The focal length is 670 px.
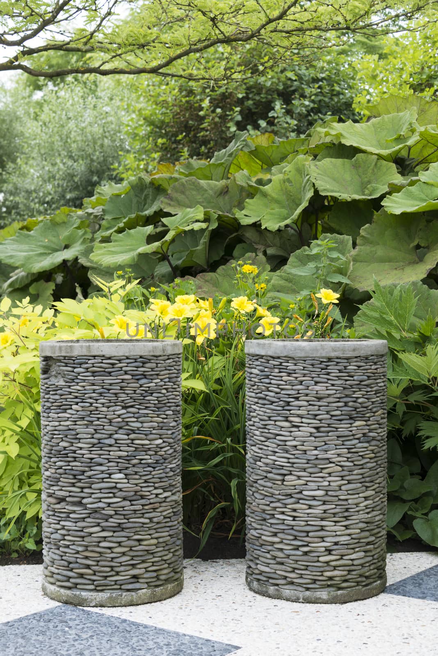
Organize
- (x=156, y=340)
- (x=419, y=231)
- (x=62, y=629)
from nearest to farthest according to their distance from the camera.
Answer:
(x=62, y=629), (x=156, y=340), (x=419, y=231)

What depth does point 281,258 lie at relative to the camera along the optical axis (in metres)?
3.98

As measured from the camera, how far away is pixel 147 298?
12.4 ft

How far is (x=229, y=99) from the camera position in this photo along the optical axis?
29.7ft

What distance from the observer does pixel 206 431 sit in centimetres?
249

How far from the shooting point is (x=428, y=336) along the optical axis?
253 cm

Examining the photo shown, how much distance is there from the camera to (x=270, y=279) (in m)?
3.47

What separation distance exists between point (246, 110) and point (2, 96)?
13550 mm

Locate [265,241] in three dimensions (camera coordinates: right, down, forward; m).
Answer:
(0.28, -0.52, 4.02)

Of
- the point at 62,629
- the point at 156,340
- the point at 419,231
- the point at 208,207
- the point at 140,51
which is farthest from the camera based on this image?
the point at 140,51

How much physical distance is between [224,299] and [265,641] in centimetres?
143

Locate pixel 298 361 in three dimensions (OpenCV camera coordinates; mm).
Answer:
(236, 99, 1999)

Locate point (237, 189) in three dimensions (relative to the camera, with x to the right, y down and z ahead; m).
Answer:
(0.12, -0.86, 4.16)

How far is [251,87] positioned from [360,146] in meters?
5.98

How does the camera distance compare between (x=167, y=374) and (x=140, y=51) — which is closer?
(x=167, y=374)

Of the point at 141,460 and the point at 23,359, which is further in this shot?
the point at 23,359

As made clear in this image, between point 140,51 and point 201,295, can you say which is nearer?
point 201,295

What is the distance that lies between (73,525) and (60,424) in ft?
0.99

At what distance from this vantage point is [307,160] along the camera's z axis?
12.5ft

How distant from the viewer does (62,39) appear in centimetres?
526

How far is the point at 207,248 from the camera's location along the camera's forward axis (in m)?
4.08

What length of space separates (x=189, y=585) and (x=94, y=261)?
2687mm

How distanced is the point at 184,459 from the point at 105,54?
4710 mm
